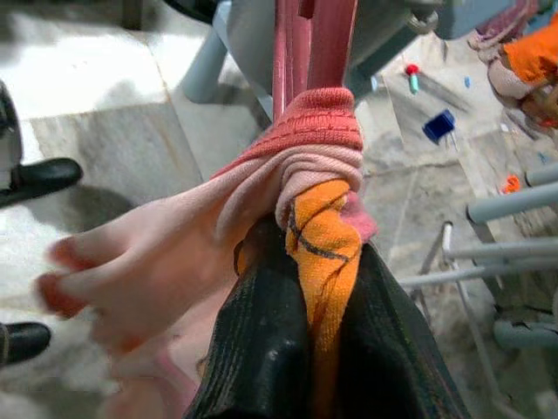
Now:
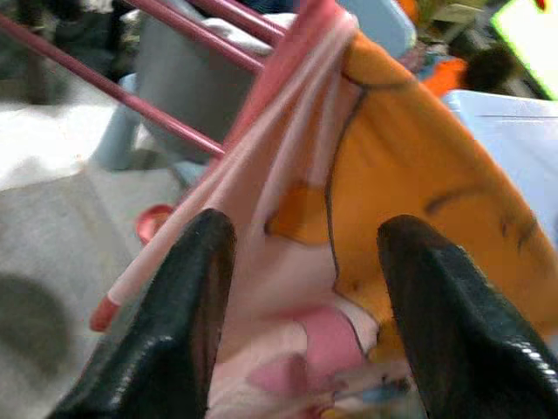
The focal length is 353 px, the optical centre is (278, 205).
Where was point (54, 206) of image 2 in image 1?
[143, 131]
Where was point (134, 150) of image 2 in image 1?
[217, 84]
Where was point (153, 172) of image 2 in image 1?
[232, 108]
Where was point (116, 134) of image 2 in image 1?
[204, 65]
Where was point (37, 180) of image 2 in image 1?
[129, 104]
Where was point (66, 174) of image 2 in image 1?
[154, 100]
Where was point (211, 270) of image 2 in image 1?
on the gripper
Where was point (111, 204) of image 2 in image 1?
[192, 135]
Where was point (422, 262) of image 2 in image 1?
on the gripper
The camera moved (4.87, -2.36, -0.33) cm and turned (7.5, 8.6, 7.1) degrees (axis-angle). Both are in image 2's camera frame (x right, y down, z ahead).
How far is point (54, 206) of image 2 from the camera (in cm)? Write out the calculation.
Match in image 1: (143, 131)
Lens distortion: small
With the camera's turn undone = (143, 131) rotated by (-7.5, -8.6, -7.1) degrees = (75, 196)
Shift in x = 75 - 54 = 21 px
Pixels from centre = 75 - 278 = -203 px
Depth = (focal length * move right - pixels from centre * move ahead) / shift = (353 * 4.87 - (-203) * (-0.33)) / 21 = (1719.11 - 66.99) / 21 = 1652.12 / 21 = 78.7 cm
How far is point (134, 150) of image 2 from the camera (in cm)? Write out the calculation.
Match in image 1: (217, 84)
Lens distortion: small
With the camera's turn undone = (217, 84) rotated by (-7.5, -8.6, -7.1) degrees = (152, 142)
Shift in x = 152 - 134 = 18 px
Pixels from centre = 152 - 278 = -126 px
Depth = (focal length * move right - pixels from centre * move ahead) / shift = (353 * 4.87 - (-126) * (-0.33)) / 18 = (1719.11 - 41.58) / 18 = 1677.53 / 18 = 93.2 cm
